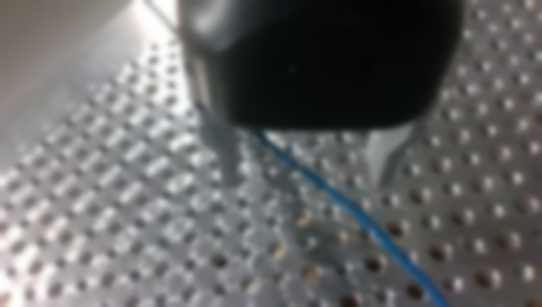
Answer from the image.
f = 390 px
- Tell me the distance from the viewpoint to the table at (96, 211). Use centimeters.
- about 21.7 centimetres
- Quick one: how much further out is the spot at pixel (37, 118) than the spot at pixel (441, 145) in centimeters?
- about 7.0 centimetres
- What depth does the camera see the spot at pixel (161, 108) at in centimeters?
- about 24.9 centimetres
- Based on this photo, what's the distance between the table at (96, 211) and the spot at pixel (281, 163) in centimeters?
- about 10.7 centimetres
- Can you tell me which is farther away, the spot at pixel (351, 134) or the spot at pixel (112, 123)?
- the spot at pixel (112, 123)
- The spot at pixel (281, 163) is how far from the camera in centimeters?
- about 20.9 centimetres
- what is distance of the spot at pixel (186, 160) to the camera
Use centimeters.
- about 22.3 centimetres
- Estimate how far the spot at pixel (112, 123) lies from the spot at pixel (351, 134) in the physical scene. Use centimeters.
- about 15.1 centimetres
